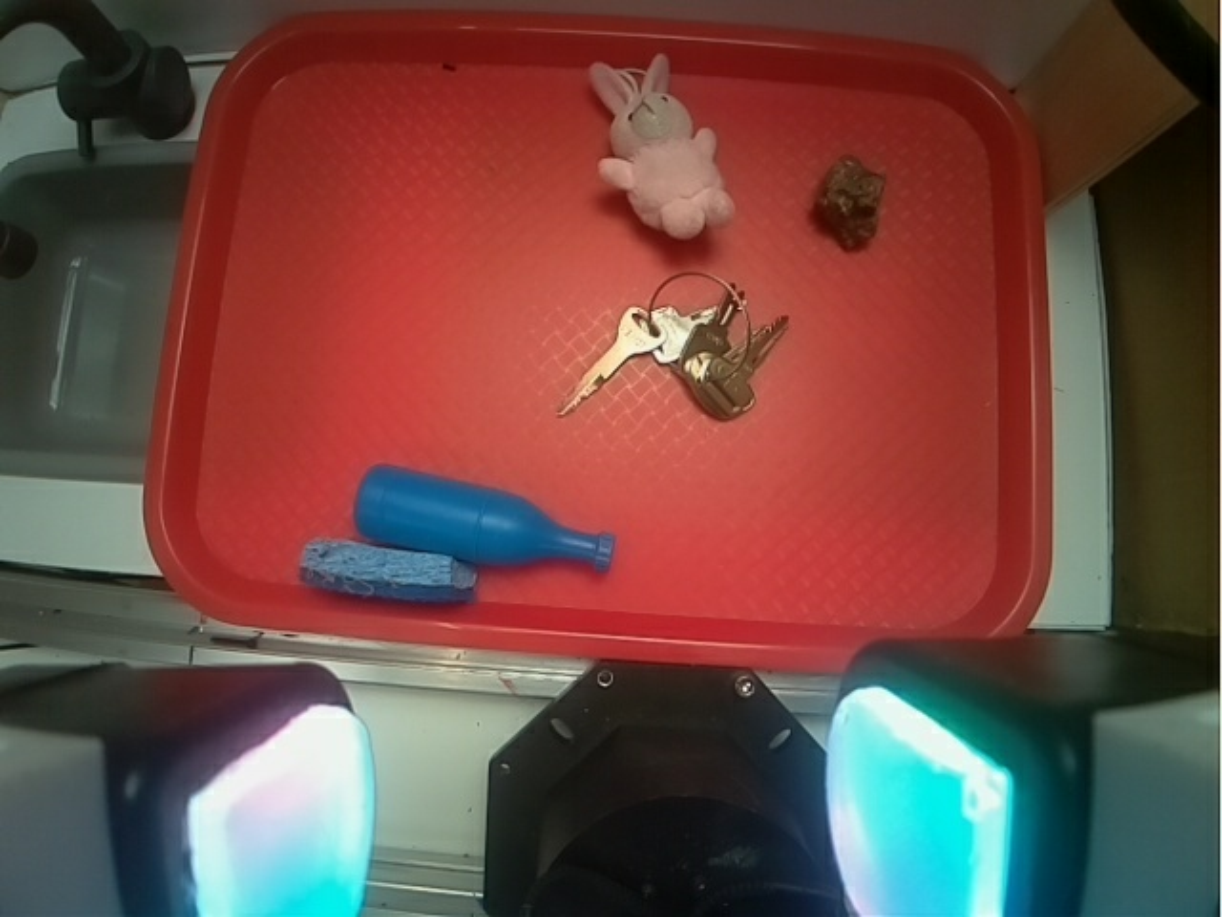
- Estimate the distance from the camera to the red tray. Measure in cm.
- 31.2 cm
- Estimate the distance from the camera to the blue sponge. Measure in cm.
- 27.4 cm
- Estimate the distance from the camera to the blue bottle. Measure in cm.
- 27.6 cm
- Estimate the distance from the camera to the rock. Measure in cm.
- 29.7 cm
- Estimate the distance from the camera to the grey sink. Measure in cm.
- 32.4 cm
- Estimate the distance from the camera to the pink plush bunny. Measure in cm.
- 29.0 cm
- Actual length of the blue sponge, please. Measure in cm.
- 7.9 cm
